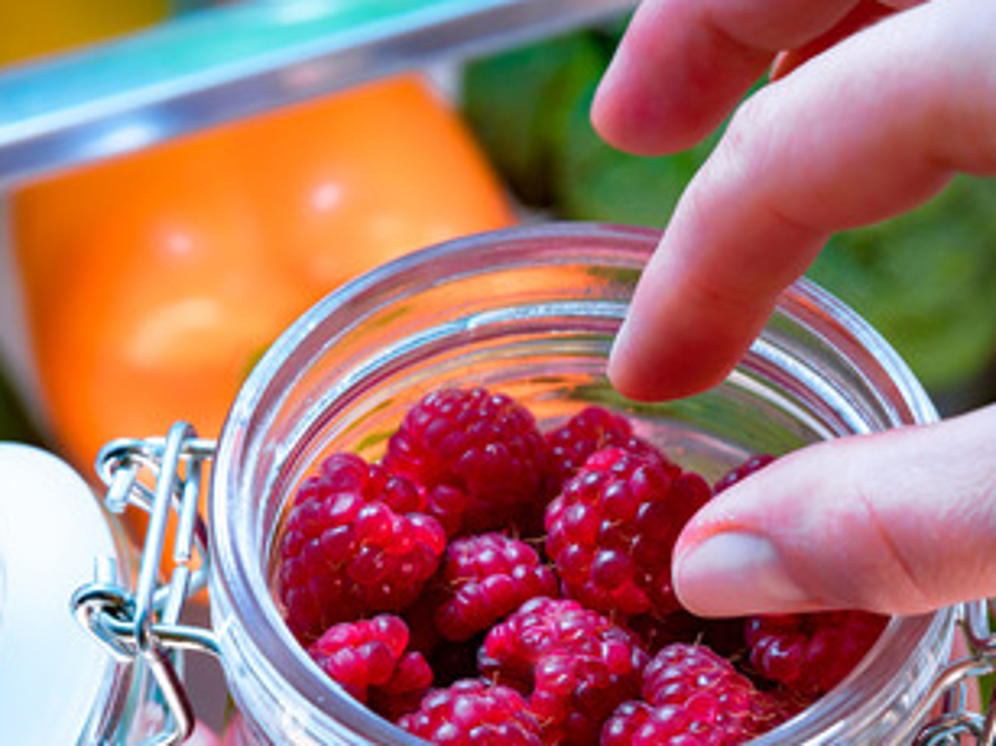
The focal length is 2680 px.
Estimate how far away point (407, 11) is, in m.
0.379
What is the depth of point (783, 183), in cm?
27.9
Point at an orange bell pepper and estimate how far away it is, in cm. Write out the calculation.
Pixel: (228, 248)
Endpoints: (34, 351), (462, 124)
Apparent size = √((462 - 34)² + (351 - 124)²) = 484 px
True size ≈ 8.2 cm
Depth = focal length × true size / apparent size = 2680 × 8.2 / 484 = 45.4 cm
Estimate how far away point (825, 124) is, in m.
0.273
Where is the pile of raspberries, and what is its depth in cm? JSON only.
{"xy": [572, 682], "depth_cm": 28.8}
